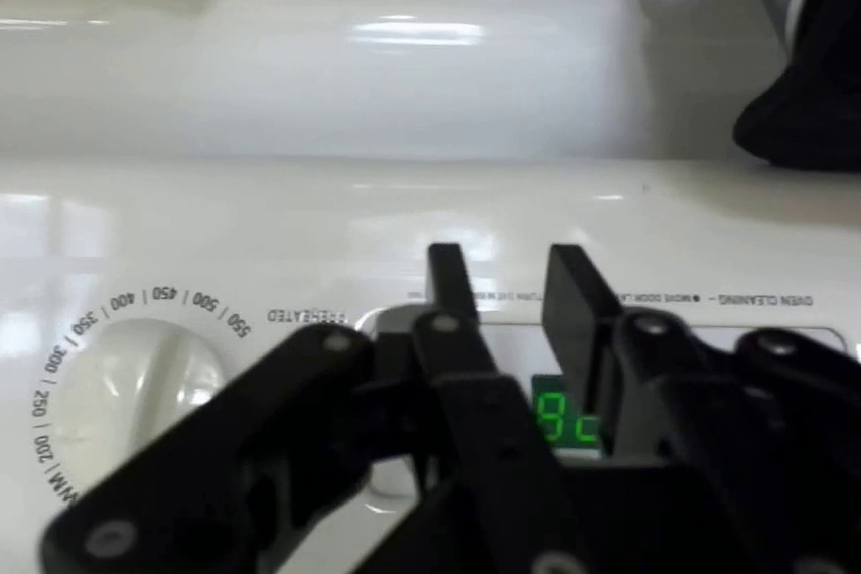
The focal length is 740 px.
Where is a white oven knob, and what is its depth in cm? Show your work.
Location: (145, 374)
Edges: (53, 439), (195, 334)
Size in pixels = √((195 - 53)² + (439 - 334)²) = 177 px
Real size ≈ 4.9 cm
Distance from the camera = focal length · real size / size in pixels = 740 · 4.9 / 177 = 20.5 cm
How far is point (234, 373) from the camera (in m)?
0.219
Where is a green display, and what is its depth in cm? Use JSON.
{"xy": [570, 429], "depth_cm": 21.8}
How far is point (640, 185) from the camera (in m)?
0.238
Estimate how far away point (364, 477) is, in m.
0.123
